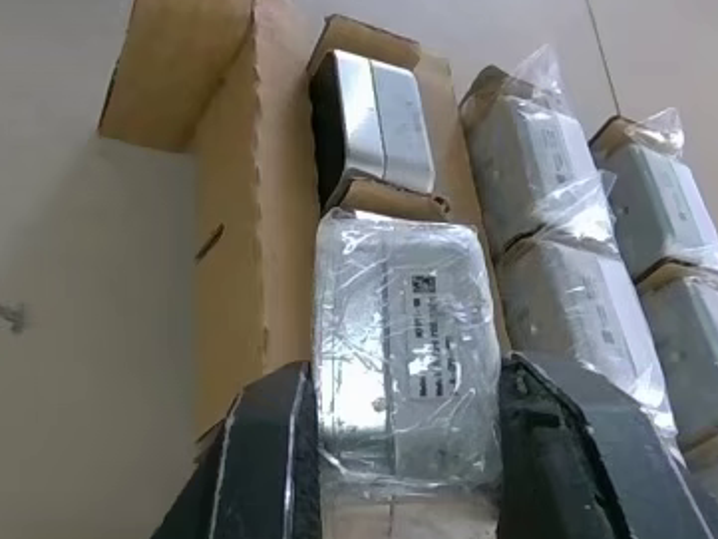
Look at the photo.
<question>Find how much deeper the spot at (697, 327) is than the spot at (452, 329) in this image.</question>
<answer>Roughly 9.4cm.</answer>
<question>Assess if the spot at (355, 458) is at a larger distance from the camera than the spot at (164, 253). True or false?</question>
<answer>False.</answer>
<question>How much distance separates the camera from the spot at (637, 484)?</question>
<answer>Roughly 6.6cm.</answer>
